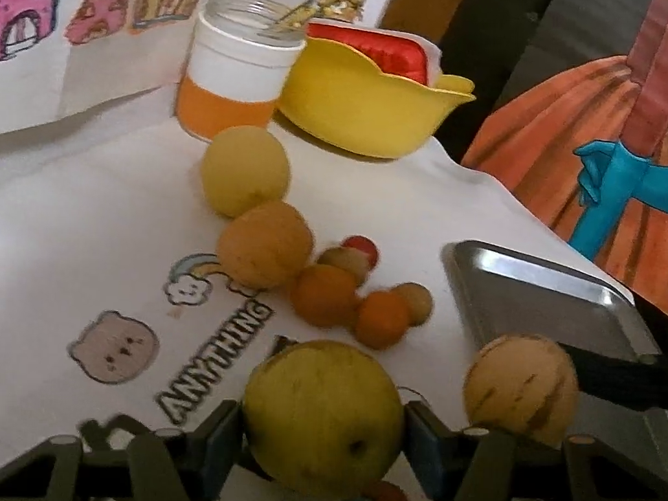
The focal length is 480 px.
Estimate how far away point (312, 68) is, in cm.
35.9
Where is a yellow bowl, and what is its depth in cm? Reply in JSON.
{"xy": [336, 95], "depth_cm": 36.7}
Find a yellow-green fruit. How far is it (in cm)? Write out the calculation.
Location: (322, 411)
Edges: (242, 406), (402, 429)
Apparent size = sqrt((402 - 242)**2 + (429 - 406)**2) = 162 px
Actual size ~ 4.8 cm
Distance = focal length * actual size / apparent size = 480 * 4.8 / 162 = 14.2 cm
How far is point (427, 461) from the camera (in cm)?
11.5
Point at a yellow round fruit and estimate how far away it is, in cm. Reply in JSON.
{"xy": [520, 384], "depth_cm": 16.8}
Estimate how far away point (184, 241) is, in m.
0.252
